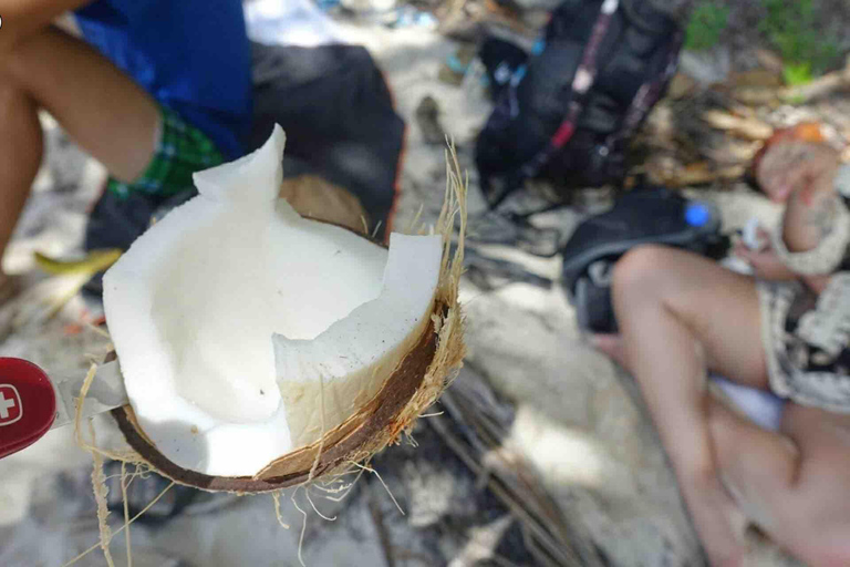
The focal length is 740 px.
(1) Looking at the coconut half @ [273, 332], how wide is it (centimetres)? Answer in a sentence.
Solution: Side to side, the width of the coconut half @ [273, 332] is about 10.5 centimetres.
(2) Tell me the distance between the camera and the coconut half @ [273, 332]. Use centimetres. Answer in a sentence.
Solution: The coconut half @ [273, 332] has a depth from the camera of 24.1 centimetres.
